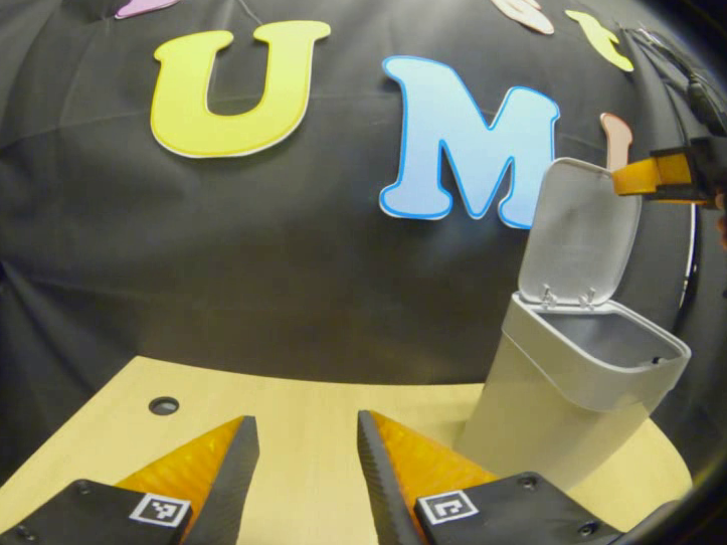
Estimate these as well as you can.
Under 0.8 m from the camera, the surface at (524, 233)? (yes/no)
yes
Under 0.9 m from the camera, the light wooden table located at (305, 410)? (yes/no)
yes
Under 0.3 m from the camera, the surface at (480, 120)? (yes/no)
no
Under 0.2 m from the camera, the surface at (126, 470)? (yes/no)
no
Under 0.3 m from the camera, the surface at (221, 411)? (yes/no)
no
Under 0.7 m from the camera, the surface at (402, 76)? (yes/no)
yes
